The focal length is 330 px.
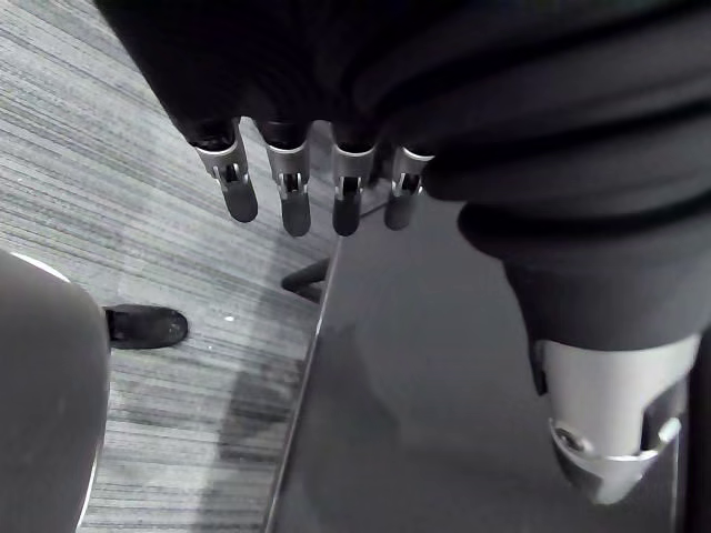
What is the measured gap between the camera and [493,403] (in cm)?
22.8

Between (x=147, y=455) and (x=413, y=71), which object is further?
(x=147, y=455)

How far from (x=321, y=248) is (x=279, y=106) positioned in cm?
67.6

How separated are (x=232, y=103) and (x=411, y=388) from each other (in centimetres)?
26.9

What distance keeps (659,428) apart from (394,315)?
0.907ft

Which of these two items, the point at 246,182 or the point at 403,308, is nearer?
the point at 246,182

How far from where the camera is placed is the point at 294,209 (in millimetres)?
181

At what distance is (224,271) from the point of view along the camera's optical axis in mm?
622

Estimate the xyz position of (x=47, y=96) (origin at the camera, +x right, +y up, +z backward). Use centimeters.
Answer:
(-48.5, 27.8, -50.4)

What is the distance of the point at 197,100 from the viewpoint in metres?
0.072

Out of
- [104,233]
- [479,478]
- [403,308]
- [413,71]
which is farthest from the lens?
[104,233]

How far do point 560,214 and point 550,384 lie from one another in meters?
0.045

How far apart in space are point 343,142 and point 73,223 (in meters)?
0.576

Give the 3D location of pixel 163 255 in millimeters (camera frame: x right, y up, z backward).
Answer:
(-341, 37, -569)

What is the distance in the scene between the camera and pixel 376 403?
1.077ft

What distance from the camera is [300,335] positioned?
2.288ft

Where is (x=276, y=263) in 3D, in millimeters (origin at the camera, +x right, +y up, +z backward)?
(-180, 28, -680)

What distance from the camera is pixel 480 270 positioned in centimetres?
27.6

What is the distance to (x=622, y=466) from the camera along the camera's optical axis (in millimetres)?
80

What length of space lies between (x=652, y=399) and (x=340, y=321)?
389mm

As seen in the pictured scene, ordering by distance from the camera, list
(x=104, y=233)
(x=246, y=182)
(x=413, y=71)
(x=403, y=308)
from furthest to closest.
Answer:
(x=104, y=233) → (x=403, y=308) → (x=246, y=182) → (x=413, y=71)

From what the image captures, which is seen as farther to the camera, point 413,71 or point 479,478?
point 479,478

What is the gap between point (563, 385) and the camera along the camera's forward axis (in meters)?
0.077
